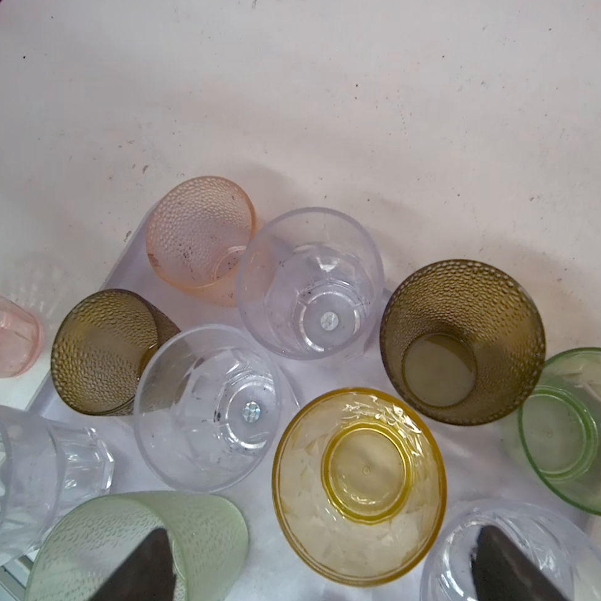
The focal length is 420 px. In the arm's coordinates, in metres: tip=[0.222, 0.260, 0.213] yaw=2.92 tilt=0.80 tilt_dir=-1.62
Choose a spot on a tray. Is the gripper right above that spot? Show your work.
Tray: at (281, 588)
Going straight down, the gripper lands at: (364, 491)
Error right in the image ≈ -0.057 m
Error up in the image ≈ -0.057 m
Image right, in the arm's axes = (cos(yaw), sin(yaw)) = (cos(2.92), sin(2.92)) = (-0.976, 0.220)
Image up, in the arm's axes = (-sin(yaw), cos(yaw)) = (-0.220, -0.976)
Move = error right · image right + error up · image up = -0.057 · (-0.976, 0.220) + (-0.057) · (-0.220, -0.976) = (0.068, 0.043) m
Goal = tip + move = (0.222, 0.260) + (0.068, 0.043) = (0.290, 0.303) m
Length of the move = √(0.068² + 0.043²) = 0.080 m
Lined up (within 0.02 m)? 0.080 ≥ 0.02, so no
